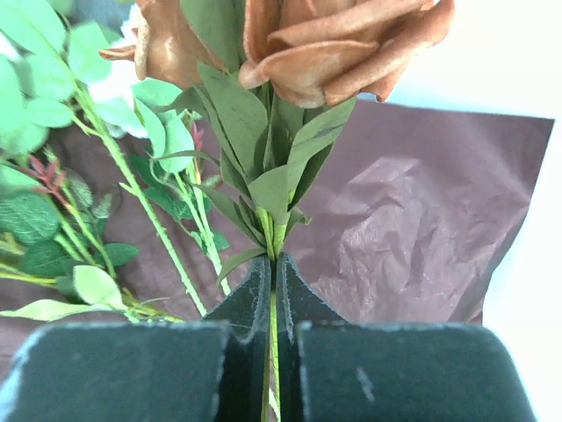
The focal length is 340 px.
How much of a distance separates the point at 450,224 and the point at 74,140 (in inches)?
14.06

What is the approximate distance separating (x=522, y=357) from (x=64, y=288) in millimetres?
451

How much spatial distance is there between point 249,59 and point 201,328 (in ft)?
0.259

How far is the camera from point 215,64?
0.104 m

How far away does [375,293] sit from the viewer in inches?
14.23

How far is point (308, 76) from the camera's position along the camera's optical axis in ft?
0.311

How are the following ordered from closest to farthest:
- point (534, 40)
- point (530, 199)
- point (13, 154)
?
point (13, 154), point (534, 40), point (530, 199)

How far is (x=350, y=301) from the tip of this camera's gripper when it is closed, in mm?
235

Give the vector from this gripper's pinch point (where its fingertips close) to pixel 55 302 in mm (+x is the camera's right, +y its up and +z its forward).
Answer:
(-149, -41, 80)

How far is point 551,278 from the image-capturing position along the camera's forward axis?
1.084 ft

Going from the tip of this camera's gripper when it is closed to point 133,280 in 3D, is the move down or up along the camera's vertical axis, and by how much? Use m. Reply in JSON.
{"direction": "down", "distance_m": 0.036}

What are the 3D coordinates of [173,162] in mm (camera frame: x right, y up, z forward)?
(-83, 39, 269)

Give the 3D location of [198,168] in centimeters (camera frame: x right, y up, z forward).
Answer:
(-6.8, 3.6, 28.7)

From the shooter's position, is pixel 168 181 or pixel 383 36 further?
pixel 168 181

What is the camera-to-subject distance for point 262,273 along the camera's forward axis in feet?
0.378

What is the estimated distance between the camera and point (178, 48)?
0.105 m

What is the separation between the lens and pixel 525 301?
1.172ft

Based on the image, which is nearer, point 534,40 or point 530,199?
point 534,40

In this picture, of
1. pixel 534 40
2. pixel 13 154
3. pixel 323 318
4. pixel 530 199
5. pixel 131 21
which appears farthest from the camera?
pixel 530 199

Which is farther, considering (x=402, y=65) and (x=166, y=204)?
(x=166, y=204)

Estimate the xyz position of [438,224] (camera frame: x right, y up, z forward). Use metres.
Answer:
(0.164, -0.013, 0.352)

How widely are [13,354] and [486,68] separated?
1.558 feet

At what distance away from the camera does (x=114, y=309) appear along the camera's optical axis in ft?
0.797

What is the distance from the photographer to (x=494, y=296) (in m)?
0.387

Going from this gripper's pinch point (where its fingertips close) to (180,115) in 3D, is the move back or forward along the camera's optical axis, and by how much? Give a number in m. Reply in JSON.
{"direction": "forward", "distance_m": 0.110}

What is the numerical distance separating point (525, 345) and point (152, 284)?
39.3 centimetres

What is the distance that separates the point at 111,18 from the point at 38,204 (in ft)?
0.483
